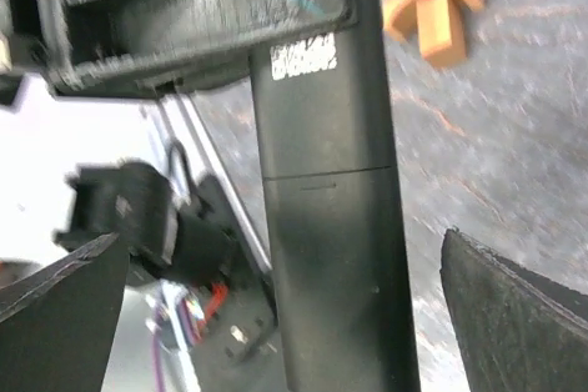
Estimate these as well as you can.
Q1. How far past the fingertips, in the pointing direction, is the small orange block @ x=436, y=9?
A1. 26.6 cm

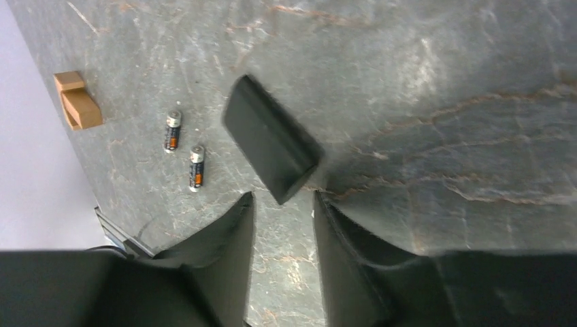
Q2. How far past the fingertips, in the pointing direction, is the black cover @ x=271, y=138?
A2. 2.2 cm

